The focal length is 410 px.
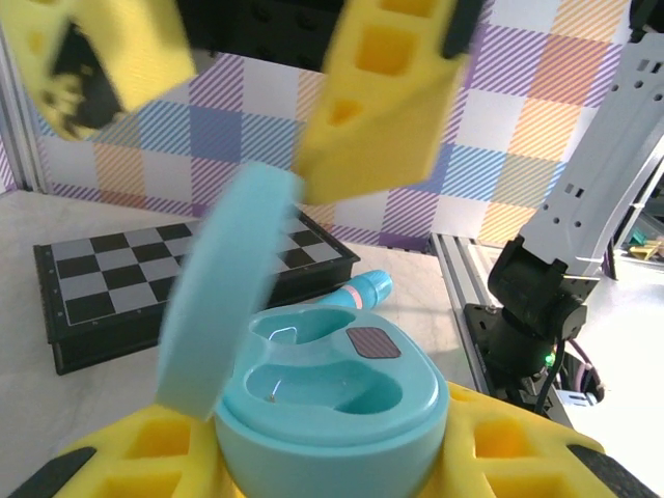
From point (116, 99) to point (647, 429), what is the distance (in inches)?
21.47

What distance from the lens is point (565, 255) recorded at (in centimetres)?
35.5

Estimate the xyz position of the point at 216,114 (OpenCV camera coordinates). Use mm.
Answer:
(-181, -224, 669)

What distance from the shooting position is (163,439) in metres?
0.068

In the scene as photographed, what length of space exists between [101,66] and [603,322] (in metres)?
0.670

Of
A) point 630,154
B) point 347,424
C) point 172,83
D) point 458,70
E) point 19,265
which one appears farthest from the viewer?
point 19,265

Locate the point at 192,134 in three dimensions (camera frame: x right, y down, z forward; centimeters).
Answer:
(-22.6, -19.7, 68.8)

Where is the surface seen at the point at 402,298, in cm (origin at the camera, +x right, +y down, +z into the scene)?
(10.3, 6.5, 55.3)

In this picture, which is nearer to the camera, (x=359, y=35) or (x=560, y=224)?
(x=359, y=35)

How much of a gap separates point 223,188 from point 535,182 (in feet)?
1.774

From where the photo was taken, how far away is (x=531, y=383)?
16.79 inches

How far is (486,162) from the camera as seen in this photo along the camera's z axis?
67.4 centimetres

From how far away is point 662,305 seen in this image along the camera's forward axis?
0.635 metres

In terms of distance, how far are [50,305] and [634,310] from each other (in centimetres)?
76.7

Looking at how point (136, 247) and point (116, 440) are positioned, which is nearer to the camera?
point (116, 440)

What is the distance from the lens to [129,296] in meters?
0.422

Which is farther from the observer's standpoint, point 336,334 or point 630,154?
point 630,154

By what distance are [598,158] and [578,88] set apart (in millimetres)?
356

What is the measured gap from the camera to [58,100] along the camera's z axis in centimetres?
8.7

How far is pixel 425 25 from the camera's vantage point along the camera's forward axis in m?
0.075

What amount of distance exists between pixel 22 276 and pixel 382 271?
0.442 meters

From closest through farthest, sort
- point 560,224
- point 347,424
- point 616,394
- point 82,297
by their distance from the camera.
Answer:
point 347,424, point 560,224, point 82,297, point 616,394

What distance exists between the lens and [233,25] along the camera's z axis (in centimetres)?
14.2
